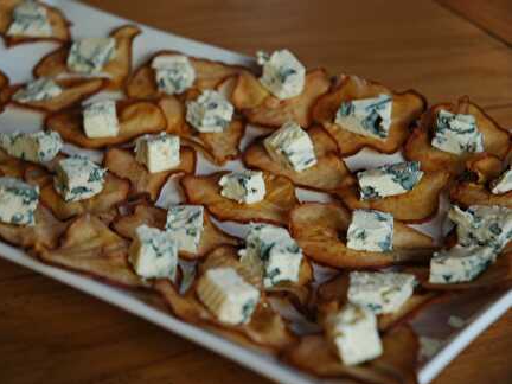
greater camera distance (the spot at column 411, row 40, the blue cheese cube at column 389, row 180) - The spot at column 411, row 40.
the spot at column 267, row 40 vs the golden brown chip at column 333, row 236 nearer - The golden brown chip at column 333, row 236.
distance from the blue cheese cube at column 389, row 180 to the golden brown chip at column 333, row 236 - 3.5 cm.
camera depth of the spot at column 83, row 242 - 42.7 cm.
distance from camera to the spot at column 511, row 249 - 42.8 cm.
